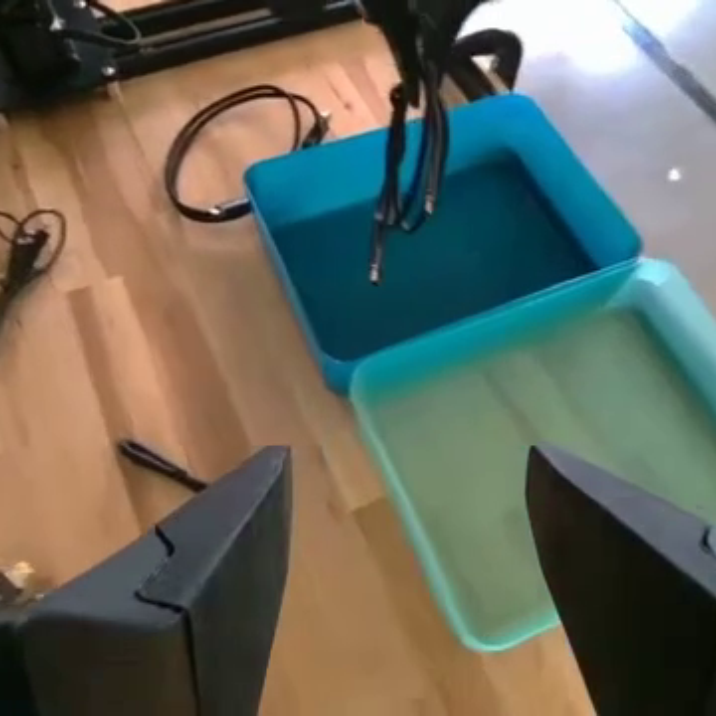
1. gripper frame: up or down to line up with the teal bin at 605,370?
Down
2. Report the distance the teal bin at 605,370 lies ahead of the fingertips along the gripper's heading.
365 mm
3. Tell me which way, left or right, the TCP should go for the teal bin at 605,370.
Right
